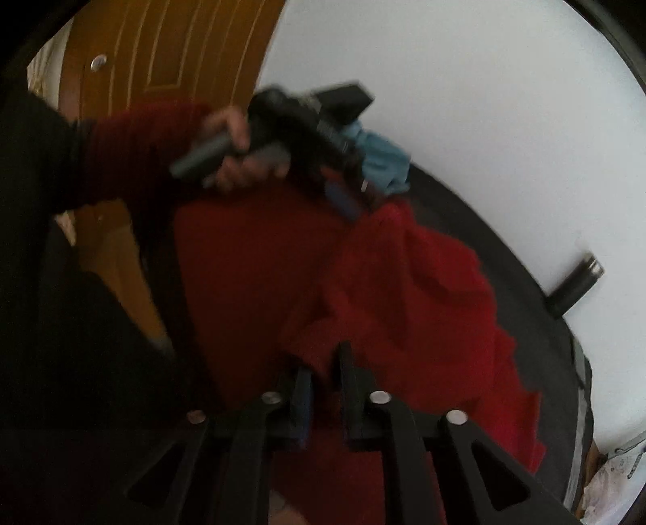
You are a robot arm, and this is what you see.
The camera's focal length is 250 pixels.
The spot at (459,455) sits 4.7 cm from the camera.
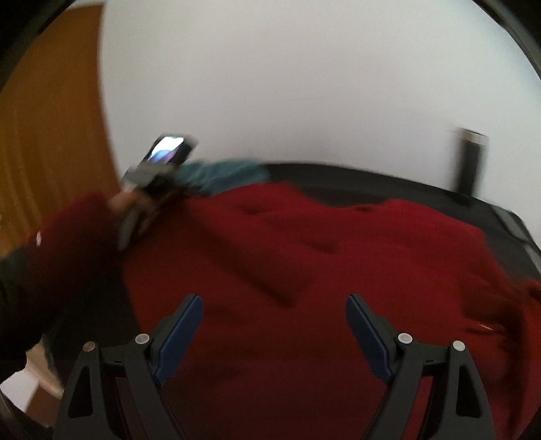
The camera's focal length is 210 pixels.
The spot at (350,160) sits 50.1 cm from the camera.
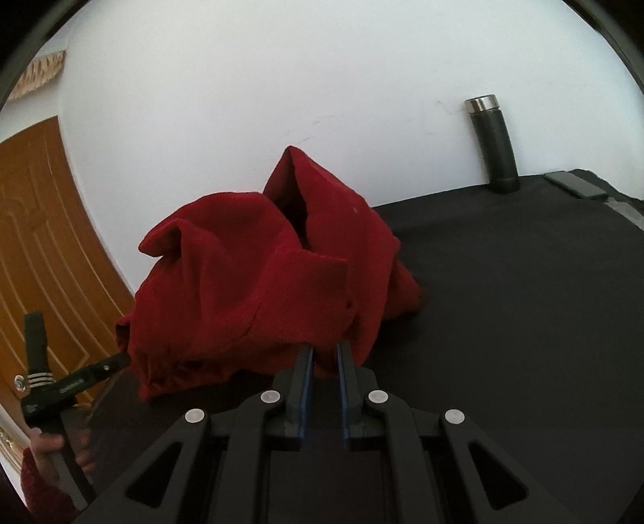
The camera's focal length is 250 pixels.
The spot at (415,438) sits 5.7 cm from the camera.
